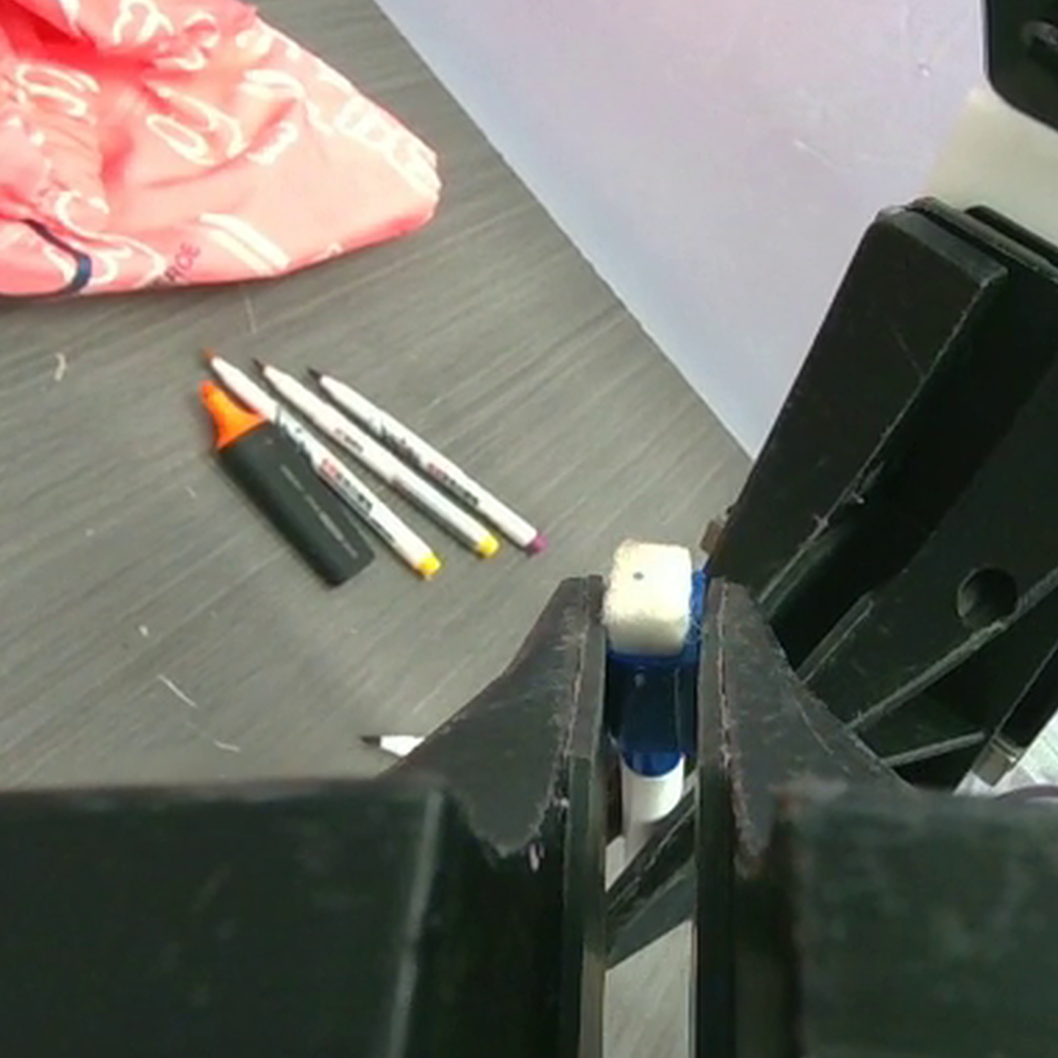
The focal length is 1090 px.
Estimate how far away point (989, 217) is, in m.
0.183
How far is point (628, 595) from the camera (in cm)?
12.3
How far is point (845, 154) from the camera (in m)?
0.628
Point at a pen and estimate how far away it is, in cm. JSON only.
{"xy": [242, 384], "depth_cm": 45.6}
